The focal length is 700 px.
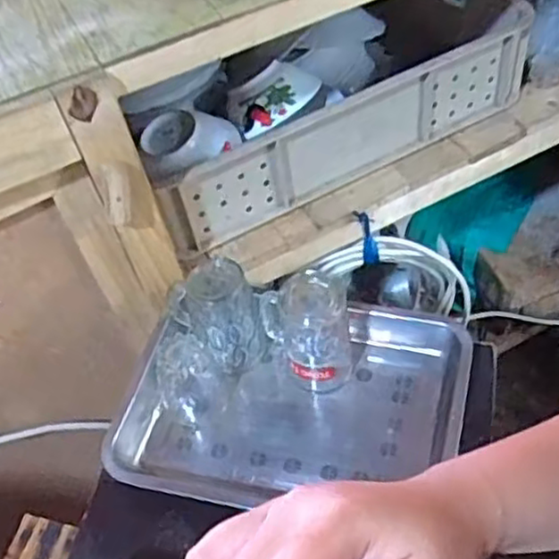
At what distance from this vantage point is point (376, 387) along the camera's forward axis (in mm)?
758

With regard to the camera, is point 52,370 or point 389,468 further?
point 52,370

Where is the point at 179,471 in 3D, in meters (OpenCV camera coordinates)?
(-0.103, 0.201, 0.727)

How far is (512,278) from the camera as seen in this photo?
1.432 metres

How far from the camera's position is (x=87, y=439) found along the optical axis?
1.011m

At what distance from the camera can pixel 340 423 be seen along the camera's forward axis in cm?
74.0

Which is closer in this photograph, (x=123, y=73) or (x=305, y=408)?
(x=123, y=73)

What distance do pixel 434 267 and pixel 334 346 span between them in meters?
0.408

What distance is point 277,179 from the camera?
3.065 ft

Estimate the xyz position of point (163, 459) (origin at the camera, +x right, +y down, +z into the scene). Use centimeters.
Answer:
(-12.1, 19.2, 73.9)

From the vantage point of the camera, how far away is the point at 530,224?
1.533 m

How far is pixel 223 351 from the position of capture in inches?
29.48

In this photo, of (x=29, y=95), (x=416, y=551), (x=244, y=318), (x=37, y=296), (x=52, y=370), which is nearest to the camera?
(x=416, y=551)

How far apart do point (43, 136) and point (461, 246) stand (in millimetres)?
1036

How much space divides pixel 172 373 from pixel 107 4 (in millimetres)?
372

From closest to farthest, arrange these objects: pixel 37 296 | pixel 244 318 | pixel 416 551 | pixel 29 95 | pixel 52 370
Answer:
pixel 416 551, pixel 29 95, pixel 244 318, pixel 37 296, pixel 52 370

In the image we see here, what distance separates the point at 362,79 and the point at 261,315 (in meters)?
0.561

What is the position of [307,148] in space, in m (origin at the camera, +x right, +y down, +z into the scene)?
(0.038, -0.167, 0.926)

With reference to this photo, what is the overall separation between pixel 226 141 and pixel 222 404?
0.351 m

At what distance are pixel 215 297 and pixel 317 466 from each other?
20.0cm

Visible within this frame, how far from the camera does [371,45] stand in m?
1.162

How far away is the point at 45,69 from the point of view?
2.217ft
